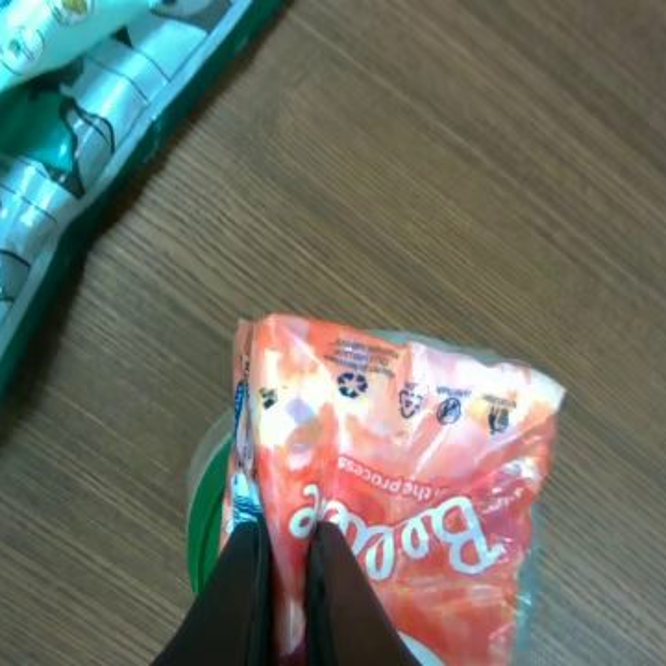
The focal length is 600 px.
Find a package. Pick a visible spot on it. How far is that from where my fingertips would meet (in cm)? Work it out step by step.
Where the fingertips would meet: pixel (287, 551), depth ≈ 9.5 cm
Package: pixel (394, 443), depth ≈ 9.4 cm
Ahead = object depth - fingertip depth = 9.4 - 9.5 = -0.1 cm
Right of the fingertips ≈ 1.7 cm
Down from the fingertips ≈ -1.7 cm
Straight-line distance = √(ahead² + right² + down²) = √((-0.1)² + 1.7² + (-1.7)²) = 2.4 cm
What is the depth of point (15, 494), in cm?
18.4
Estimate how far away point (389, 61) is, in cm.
21.8
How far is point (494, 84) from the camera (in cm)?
22.5
